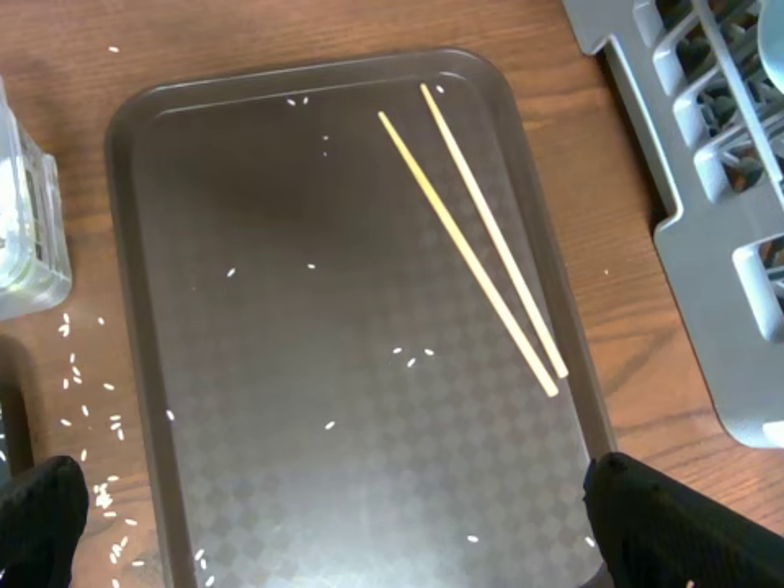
[INFO] the black tray seen at (263, 188) L-R distance from jaws: Left 54 millimeters
[INFO] the black tray seen at (263, 188) along-axis offset from the fingertips: 304 millimeters
